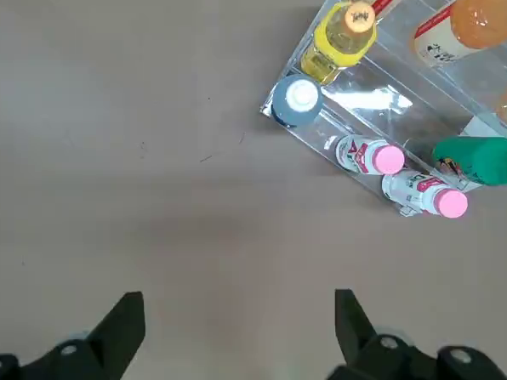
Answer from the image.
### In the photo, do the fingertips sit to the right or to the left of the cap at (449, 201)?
left

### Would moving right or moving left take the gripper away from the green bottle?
left

